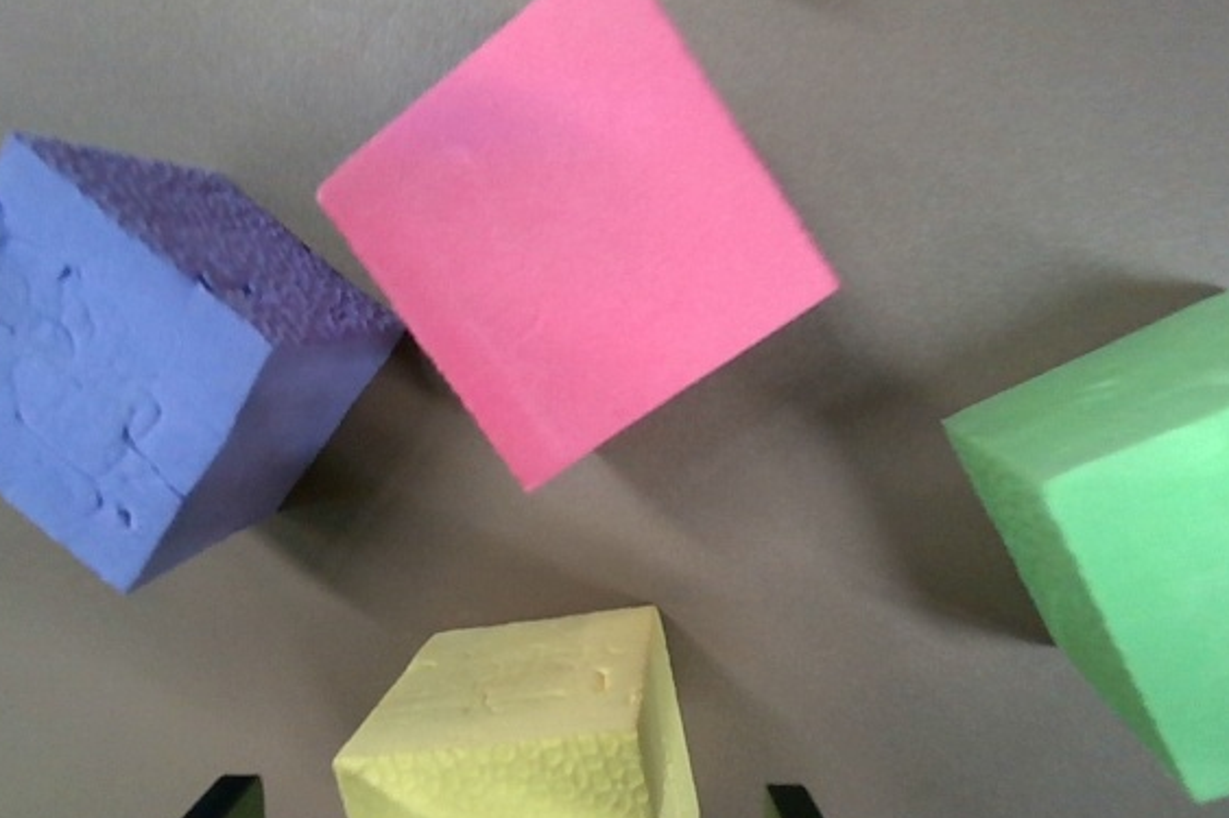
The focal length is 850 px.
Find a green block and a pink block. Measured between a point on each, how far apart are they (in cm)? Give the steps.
Green block: pixel (1112, 465), depth ≈ 12.3 cm
Pink block: pixel (568, 219), depth ≈ 12.9 cm
Difference in the image plane ≈ 8.8 cm
Depth difference = 12.9 - 12.3 = 0.6 cm
Distance = √(difference in the image plane² + depth difference²) = √(8.8² + 0.6²) = 8.8 cm
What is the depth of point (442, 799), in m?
0.15
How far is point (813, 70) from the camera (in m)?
0.17
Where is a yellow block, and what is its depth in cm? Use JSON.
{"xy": [520, 797], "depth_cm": 15.0}
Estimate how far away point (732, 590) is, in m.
0.20
